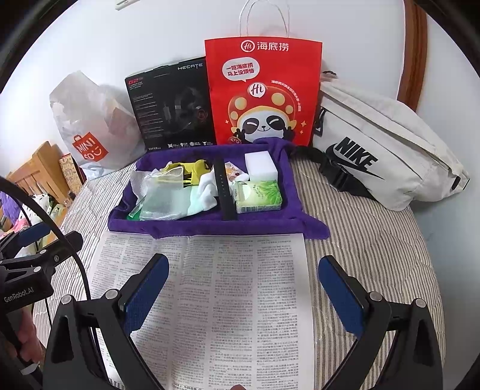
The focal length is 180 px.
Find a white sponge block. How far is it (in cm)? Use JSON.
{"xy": [260, 166], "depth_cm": 34.0}
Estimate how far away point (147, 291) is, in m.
0.076
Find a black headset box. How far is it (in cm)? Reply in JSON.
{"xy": [171, 105], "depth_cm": 36.0}
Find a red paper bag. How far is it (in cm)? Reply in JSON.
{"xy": [264, 93], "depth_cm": 32.6}
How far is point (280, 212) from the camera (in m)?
0.305
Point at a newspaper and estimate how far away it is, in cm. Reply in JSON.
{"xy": [234, 300], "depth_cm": 21.9}
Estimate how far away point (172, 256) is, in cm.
26.4
